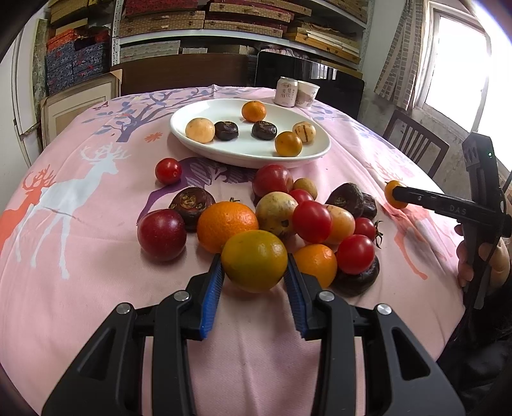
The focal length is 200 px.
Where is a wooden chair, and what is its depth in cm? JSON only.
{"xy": [416, 144], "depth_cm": 68.9}
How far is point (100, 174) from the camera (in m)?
0.197
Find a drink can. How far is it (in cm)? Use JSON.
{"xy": [285, 92], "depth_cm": 49.8}
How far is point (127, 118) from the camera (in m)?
0.348
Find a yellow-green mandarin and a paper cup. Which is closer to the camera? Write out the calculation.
Yellow-green mandarin: at (254, 261), depth ≈ 10.0 cm
Paper cup: at (307, 93), depth ≈ 50.9 cm
Compare the depths: 10.0 < 50.9
Closer to the camera: yellow-green mandarin
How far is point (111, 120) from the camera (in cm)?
33.7
